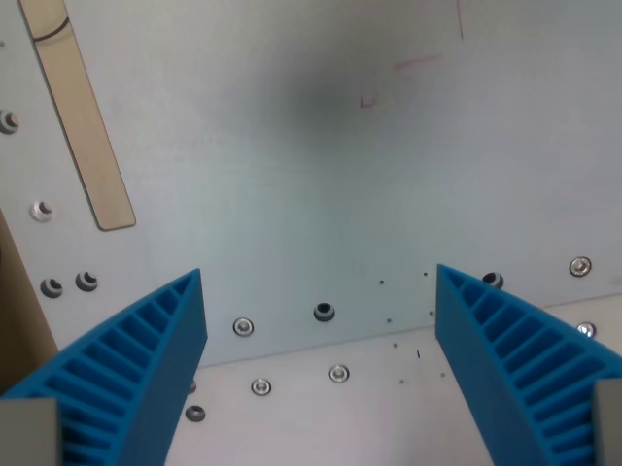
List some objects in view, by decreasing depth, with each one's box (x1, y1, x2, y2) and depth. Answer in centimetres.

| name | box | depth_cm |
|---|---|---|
| metal grommet | [185, 405, 206, 422] | 52.8 |
| metal grommet | [251, 378, 271, 396] | 51.8 |
| metal grommet | [329, 364, 350, 383] | 51.3 |
| wooden strip | [0, 211, 57, 393] | 50.8 |
| metal grommet | [576, 322, 597, 339] | 49.8 |
| metal grommet | [232, 317, 254, 337] | 49.8 |
| metal grommet | [314, 303, 335, 322] | 49.3 |
| metal grommet | [40, 279, 63, 299] | 48.8 |
| metal grommet | [75, 272, 98, 292] | 48.5 |
| metal grommet | [482, 272, 504, 289] | 48.2 |
| metal grommet | [570, 256, 592, 278] | 47.8 |
| metal grommet | [30, 201, 52, 222] | 46.4 |
| metal grommet | [0, 110, 18, 135] | 43.8 |
| wooden strip | [20, 0, 136, 231] | 42.0 |

